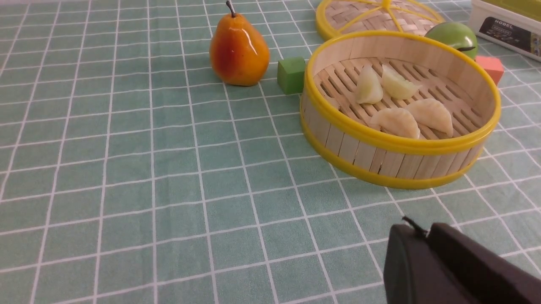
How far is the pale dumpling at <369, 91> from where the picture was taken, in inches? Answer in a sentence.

In this image, the depth of the pale dumpling at <369, 91> is roughly 18.2 in.

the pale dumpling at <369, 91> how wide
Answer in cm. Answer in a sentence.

The width of the pale dumpling at <369, 91> is 2.9 cm.

